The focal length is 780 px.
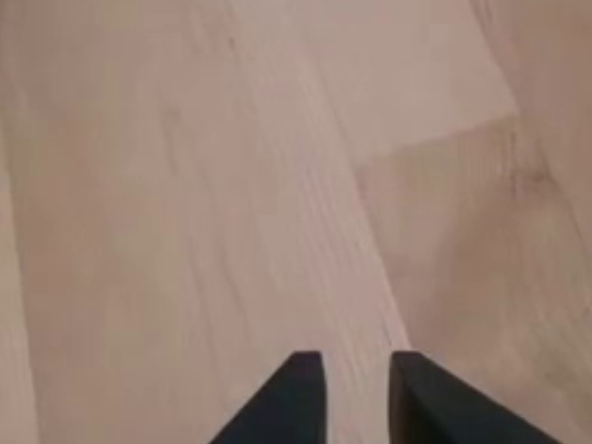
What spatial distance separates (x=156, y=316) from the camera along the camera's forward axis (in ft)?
0.643

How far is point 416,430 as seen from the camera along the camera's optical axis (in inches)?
3.46

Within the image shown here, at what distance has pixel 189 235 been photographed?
0.672 ft

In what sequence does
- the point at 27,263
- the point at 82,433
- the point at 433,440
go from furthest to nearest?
the point at 27,263, the point at 82,433, the point at 433,440

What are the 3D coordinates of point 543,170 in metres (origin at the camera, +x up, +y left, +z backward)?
(0.013, -0.063, -0.198)

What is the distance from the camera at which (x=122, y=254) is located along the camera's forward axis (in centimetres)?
20.5

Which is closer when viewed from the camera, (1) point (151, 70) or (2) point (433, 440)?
(2) point (433, 440)

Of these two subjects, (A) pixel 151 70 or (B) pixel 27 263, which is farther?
(A) pixel 151 70

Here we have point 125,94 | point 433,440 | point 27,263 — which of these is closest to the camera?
point 433,440

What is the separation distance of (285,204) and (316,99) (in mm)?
33

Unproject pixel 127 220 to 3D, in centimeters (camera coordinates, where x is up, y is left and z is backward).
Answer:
(0.0, 4.5, -21.0)

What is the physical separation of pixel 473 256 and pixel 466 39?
0.067 m

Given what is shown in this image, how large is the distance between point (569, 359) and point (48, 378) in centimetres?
12.6

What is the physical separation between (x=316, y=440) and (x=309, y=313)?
114 millimetres

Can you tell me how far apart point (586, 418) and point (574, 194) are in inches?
2.22

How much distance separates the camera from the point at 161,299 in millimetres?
198

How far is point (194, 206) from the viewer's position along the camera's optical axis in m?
0.209

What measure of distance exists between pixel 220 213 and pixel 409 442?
123 mm

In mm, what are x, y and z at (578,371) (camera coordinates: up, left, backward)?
(-34, -64, -174)

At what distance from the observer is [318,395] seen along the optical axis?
8.8 cm

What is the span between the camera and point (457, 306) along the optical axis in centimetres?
18.5

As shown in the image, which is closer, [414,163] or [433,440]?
[433,440]

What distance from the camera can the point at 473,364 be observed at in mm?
179
